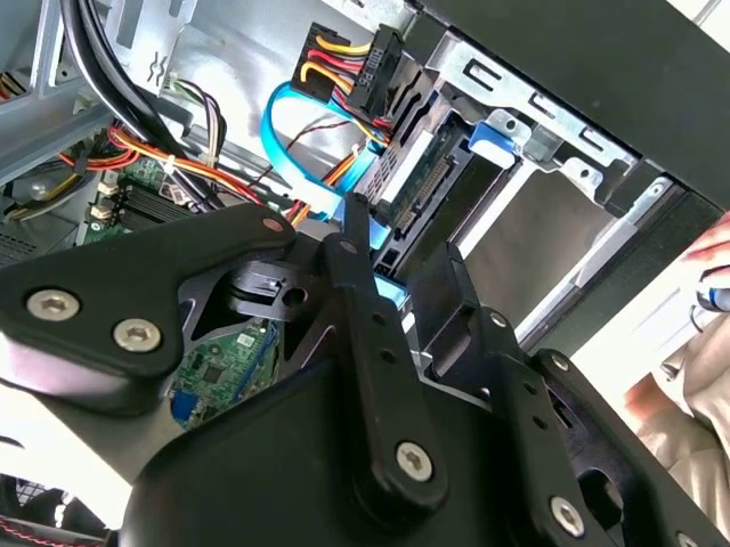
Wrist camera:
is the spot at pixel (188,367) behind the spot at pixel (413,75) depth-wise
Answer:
Yes
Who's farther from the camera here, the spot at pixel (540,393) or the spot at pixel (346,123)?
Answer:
The spot at pixel (346,123)
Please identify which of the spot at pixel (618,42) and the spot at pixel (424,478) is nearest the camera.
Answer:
The spot at pixel (424,478)
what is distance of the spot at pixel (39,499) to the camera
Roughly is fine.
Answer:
31 cm
